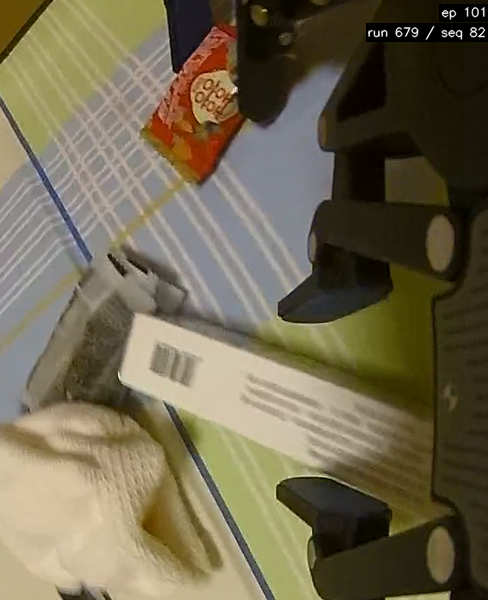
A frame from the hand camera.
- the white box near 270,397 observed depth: 0.157 m
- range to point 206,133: 0.207 m
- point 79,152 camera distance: 0.249 m
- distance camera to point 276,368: 0.158 m
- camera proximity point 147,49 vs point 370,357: Point 370,357
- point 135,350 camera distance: 0.174 m
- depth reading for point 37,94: 0.266 m
